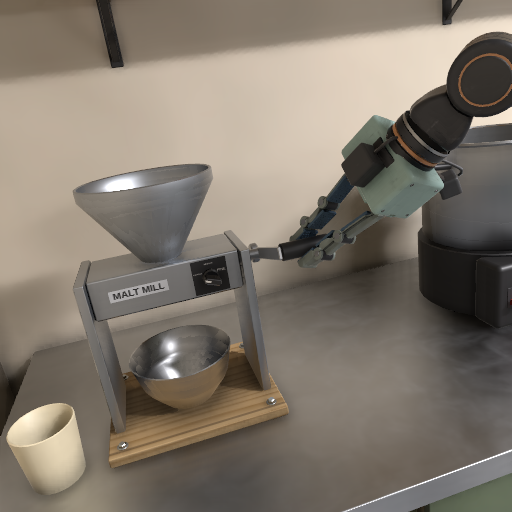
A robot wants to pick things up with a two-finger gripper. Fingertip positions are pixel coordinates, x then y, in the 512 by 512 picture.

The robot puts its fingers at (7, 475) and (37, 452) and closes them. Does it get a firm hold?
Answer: Yes

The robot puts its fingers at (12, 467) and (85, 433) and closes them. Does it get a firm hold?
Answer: Yes

